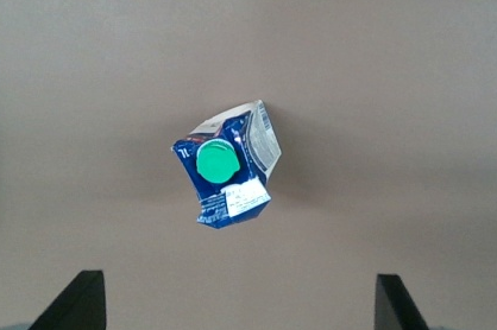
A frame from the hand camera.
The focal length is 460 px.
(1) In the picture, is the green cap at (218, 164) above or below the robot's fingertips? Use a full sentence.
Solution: The green cap at (218, 164) appears above the robot's fingertips in the picture.
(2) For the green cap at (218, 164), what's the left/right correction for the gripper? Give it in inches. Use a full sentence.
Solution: The off-center distance of the green cap at (218, 164) from the gripper centerline is 1.2 in to the left.
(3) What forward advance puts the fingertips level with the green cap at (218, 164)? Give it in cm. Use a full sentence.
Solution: The approach depth from the fingertips to the green cap at (218, 164) is about 19.1 cm.
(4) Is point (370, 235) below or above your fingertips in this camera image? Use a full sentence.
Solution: In the camera image, point (370, 235) is above the fingertips.
